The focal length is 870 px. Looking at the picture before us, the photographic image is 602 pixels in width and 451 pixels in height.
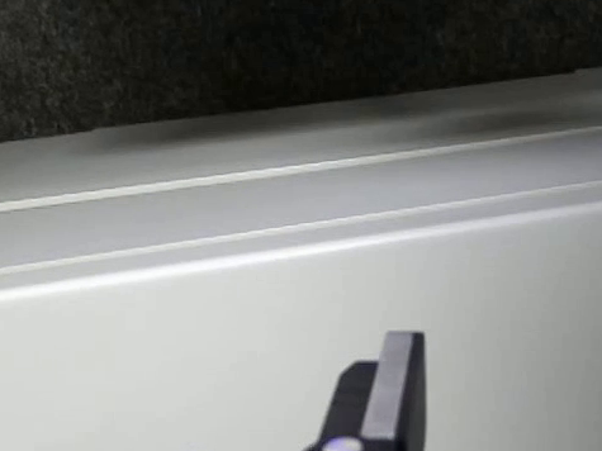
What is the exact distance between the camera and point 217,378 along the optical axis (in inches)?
15.14

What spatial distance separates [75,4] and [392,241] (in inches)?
39.18

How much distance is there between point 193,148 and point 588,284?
0.514 metres

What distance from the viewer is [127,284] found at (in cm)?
37.7

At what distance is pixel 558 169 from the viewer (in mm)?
453

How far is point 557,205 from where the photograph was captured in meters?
0.372

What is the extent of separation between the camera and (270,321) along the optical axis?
1.245 ft

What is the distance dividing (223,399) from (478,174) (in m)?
0.187

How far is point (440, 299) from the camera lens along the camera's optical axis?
0.376 m

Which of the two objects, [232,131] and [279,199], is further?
[232,131]

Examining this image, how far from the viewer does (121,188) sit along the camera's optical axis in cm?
62.9

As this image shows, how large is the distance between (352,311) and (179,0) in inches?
37.84

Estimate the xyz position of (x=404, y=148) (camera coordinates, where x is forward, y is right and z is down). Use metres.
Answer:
(0.630, 0.076, -0.056)

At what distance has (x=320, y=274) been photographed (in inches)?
14.75

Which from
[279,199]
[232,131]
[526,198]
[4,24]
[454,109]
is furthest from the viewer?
[4,24]

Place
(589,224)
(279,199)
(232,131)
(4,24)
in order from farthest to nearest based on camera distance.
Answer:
(4,24), (232,131), (279,199), (589,224)

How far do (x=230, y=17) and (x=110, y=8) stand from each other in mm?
154

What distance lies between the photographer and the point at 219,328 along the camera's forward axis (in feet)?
1.246

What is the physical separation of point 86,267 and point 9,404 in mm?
63

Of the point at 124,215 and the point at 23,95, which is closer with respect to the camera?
the point at 124,215

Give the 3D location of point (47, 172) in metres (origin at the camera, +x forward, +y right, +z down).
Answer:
(0.789, -0.204, -0.043)

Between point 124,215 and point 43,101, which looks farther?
point 43,101

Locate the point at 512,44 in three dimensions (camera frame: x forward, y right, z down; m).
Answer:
(1.262, 0.313, -0.269)
